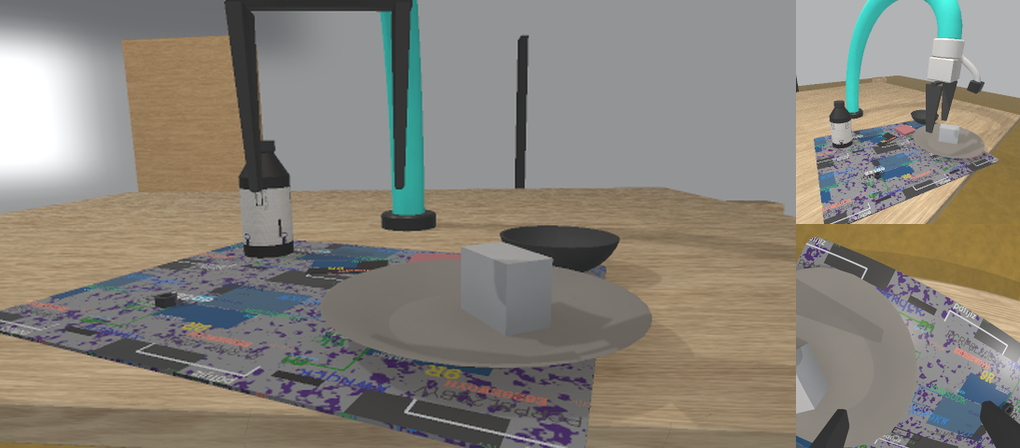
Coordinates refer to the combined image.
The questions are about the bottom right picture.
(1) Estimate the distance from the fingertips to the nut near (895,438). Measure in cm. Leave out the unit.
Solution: 15.2
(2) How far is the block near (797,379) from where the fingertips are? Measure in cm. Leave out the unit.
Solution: 12.1
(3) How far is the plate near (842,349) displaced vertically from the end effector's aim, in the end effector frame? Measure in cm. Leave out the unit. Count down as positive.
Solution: -2.3
